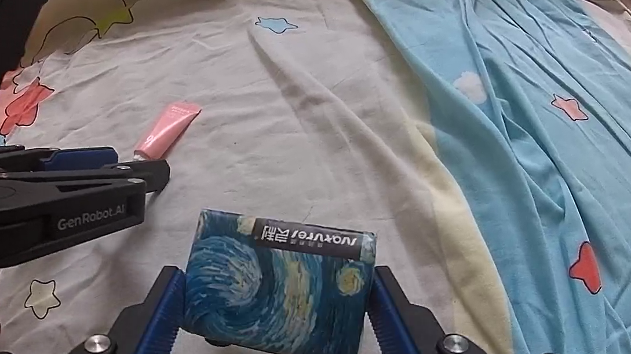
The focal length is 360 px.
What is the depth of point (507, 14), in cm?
25.3
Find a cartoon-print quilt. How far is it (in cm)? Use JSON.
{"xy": [385, 45], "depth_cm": 24.1}
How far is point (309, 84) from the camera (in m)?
0.228
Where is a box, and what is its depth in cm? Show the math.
Location: (273, 286)
Edge pixels: (267, 351), (286, 222)
Size in pixels = √((286 − 267)² + (351 − 222)²) = 130 px
Physical size ≈ 4.3 cm
Depth = focal length × physical size / size in pixels = 360 × 4.3 / 130 = 11.9 cm
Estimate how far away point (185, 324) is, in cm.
11.4
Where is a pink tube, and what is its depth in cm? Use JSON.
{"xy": [176, 116], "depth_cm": 23.3}
